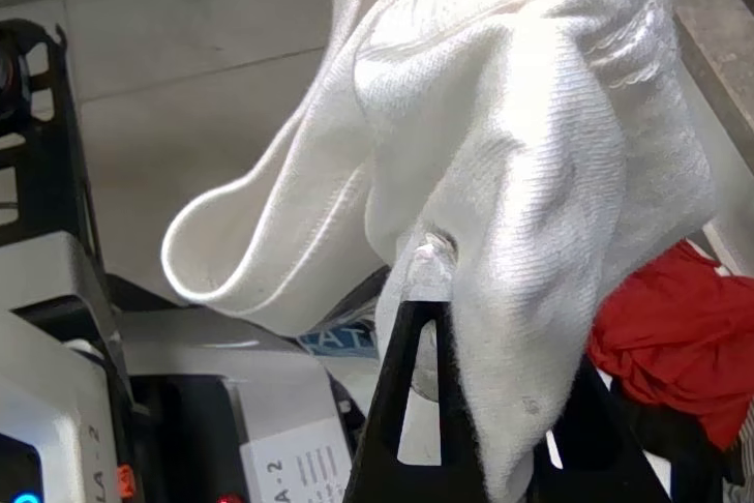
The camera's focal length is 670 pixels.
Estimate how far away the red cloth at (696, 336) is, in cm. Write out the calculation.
Physical size ≈ 13.0 cm
Edge pixels: (659, 404), (731, 276)
Apparent size = √((731 - 659)² + (404 - 276)²) = 147 px
Depth = focal length × physical size / apparent size = 670 × 13.0 / 147 = 59.3 cm
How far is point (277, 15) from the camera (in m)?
1.31
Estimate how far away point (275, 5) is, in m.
1.32
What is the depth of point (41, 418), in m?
0.39
